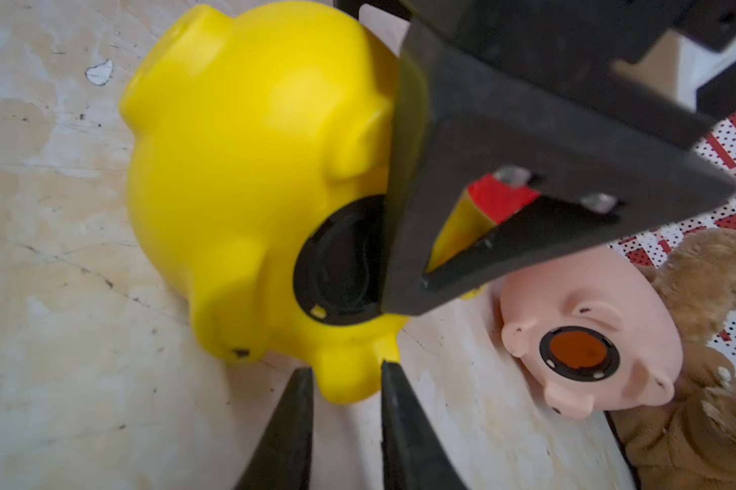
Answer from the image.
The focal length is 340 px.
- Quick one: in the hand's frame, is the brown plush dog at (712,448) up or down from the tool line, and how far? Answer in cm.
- down by 17.0 cm
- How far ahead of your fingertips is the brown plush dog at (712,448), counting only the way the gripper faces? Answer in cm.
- 8.4 cm
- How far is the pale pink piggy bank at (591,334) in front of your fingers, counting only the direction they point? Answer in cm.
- 9.9 cm
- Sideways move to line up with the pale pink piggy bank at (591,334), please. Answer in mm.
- right by 159 mm
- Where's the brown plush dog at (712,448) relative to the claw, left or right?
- right
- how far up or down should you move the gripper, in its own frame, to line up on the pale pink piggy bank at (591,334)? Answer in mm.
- down by 82 mm
